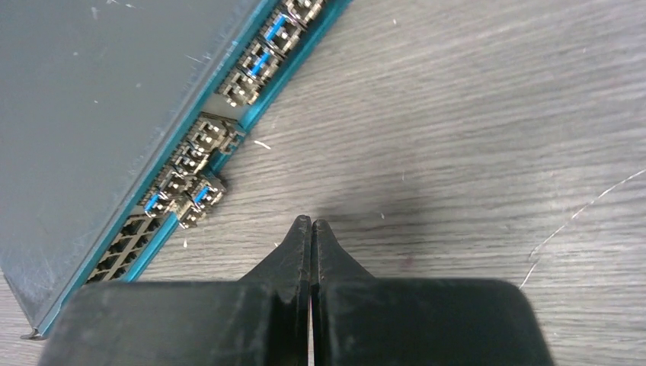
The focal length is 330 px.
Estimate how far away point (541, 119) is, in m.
0.122
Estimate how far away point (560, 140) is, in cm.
12.0
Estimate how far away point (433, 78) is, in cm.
13.6
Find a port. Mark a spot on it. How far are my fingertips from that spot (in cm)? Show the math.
Where the fingertips would meet: pixel (312, 227), depth ≈ 14.9 cm
Port: pixel (281, 30), depth ≈ 12.8 cm
Ahead = object depth − fingertip depth = 12.8 − 14.9 = -2.1 cm
Right of the fingertips ≈ -1.2 cm
Down from the fingertips ≈ -7.9 cm
Total distance = √(ahead² + right² + down²) = √((-2.1)² + (-1.2)² + (-7.9)²) = 8.3 cm
